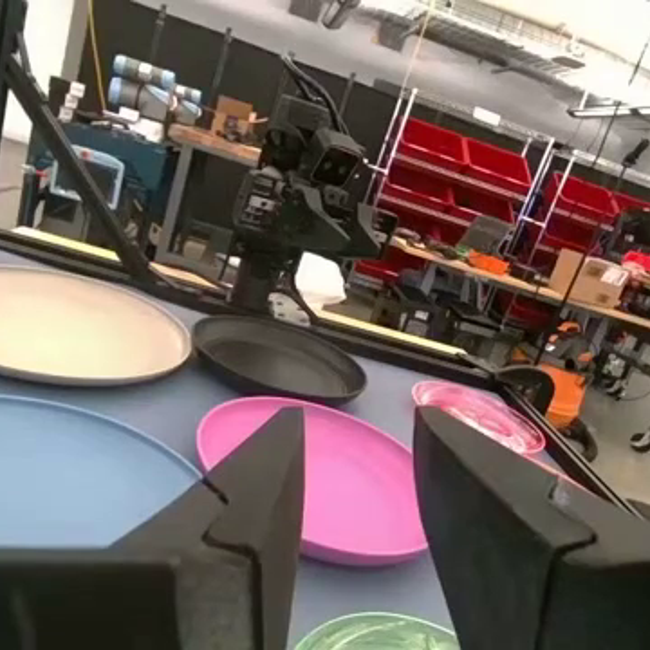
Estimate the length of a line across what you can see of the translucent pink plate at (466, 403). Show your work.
Actual size ≈ 15.3 cm
Edge pixels: (420, 383), (544, 442)
Size in pixels = sqrt((544 - 420)^2 + (442 - 383)^2) = 137 px
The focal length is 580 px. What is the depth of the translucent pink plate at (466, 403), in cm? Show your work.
Depth = focal length * actual size / size in pixels = 580 * 15.3 / 137 = 64.8 cm
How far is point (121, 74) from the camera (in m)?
2.621
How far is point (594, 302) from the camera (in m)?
3.020
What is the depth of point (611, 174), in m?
4.338
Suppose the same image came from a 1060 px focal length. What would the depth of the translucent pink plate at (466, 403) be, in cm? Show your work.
Depth = focal length * actual size / size in pixels = 1060 * 15.3 / 137 = 118.4 cm
